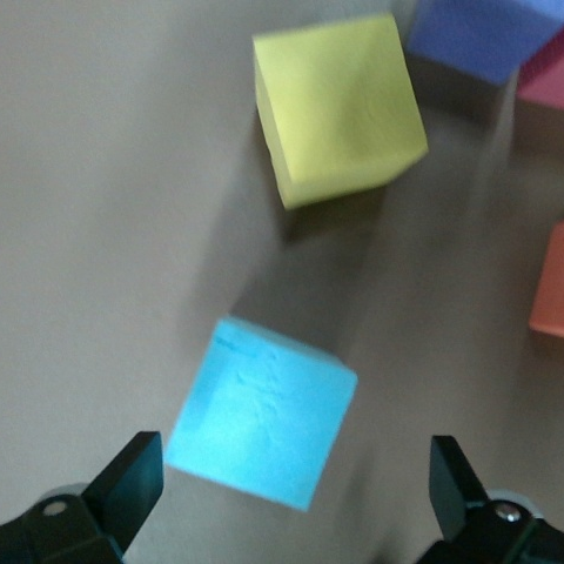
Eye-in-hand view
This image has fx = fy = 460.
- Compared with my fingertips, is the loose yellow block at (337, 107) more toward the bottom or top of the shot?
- The loose yellow block at (337, 107) is nearer the top of the shot than the fingertips.
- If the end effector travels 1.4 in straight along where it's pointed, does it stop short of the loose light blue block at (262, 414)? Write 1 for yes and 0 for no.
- 0
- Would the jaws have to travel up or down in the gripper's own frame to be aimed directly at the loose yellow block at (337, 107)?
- In the gripper frame, the vertical direction toward the loose yellow block at (337, 107) is up.
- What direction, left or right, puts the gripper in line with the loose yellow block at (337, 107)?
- The loose yellow block at (337, 107) is positioned to the gripper's right.
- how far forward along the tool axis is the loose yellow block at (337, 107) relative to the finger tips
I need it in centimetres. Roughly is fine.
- Projected onto the approach axis, the distance from the fingertips to the loose yellow block at (337, 107) comes to 3 cm.
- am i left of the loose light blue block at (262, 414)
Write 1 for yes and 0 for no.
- 0
